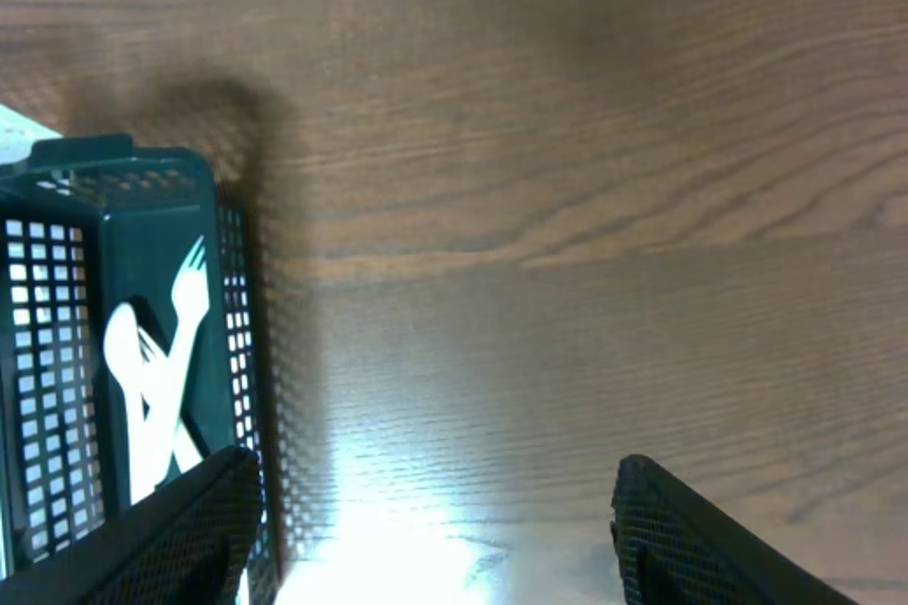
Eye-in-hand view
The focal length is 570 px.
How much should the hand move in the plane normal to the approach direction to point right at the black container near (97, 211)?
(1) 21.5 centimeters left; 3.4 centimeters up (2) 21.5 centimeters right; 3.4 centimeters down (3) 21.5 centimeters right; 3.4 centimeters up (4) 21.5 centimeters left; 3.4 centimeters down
(4)
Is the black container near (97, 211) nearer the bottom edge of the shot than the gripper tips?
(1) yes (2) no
(2)
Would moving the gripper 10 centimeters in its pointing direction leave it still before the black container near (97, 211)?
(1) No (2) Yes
(2)
